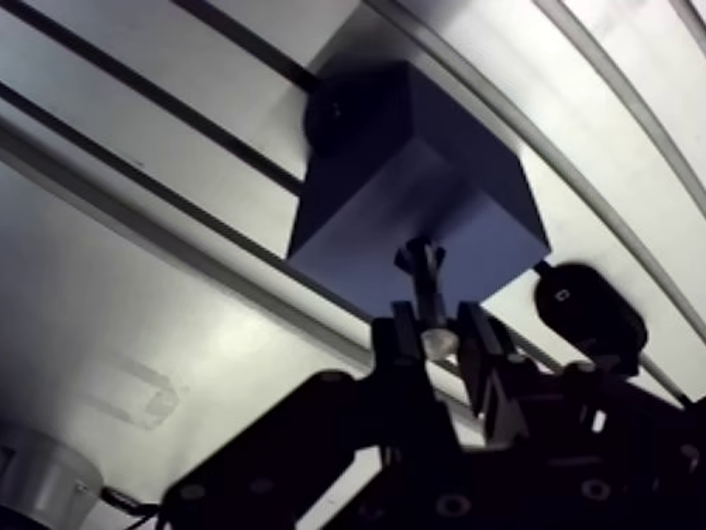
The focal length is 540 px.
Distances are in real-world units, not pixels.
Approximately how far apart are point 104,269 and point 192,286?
55 millimetres

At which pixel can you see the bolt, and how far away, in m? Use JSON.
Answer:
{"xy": [422, 271], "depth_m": 0.188}

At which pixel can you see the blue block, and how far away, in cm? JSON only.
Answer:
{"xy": [410, 169], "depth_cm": 17.9}

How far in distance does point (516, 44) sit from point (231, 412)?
32.2 cm

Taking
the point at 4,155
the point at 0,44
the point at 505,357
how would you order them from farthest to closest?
the point at 4,155 > the point at 0,44 > the point at 505,357

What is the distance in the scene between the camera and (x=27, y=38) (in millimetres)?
214

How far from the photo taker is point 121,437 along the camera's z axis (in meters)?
0.44

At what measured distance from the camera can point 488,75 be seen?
22.3cm

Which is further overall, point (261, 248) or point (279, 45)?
point (261, 248)

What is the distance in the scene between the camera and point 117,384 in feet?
1.26

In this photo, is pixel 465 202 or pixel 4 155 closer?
pixel 465 202

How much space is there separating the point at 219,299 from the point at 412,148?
7.04 inches

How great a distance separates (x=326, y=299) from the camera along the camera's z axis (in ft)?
1.07

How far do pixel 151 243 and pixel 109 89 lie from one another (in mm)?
93

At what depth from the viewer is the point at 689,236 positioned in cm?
27.4

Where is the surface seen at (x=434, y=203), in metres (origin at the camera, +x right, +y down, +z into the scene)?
(0.029, -0.022, 0.188)

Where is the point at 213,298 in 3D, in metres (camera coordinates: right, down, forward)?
(-0.082, 0.020, 0.312)

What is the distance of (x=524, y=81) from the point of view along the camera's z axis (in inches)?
8.80

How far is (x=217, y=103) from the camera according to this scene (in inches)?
9.44
